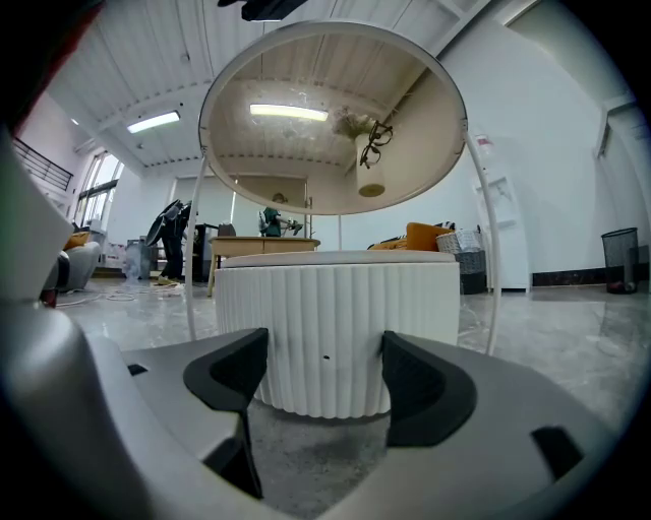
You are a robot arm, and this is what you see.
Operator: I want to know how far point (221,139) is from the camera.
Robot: 8.6 in
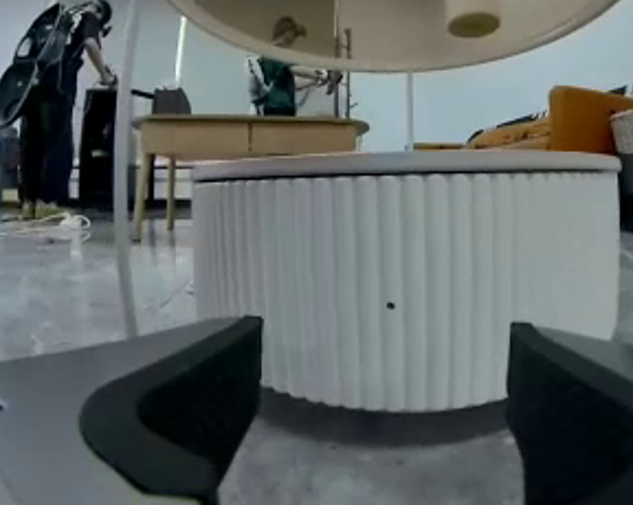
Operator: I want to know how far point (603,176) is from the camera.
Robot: 6.6 in
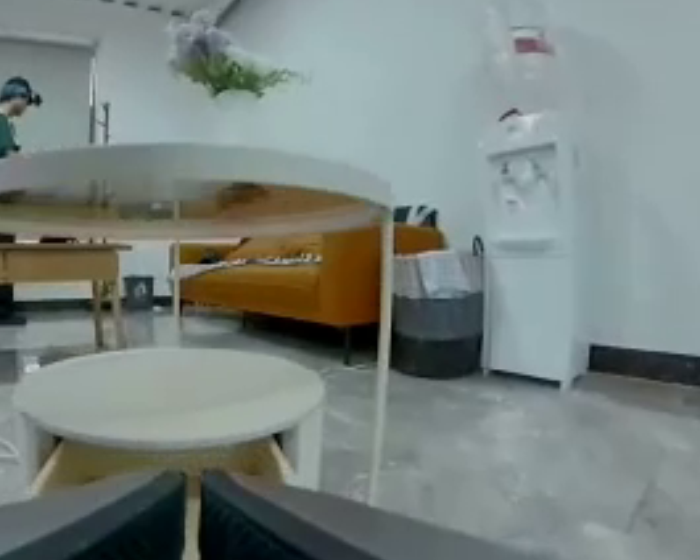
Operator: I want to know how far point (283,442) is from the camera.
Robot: 17.4 in
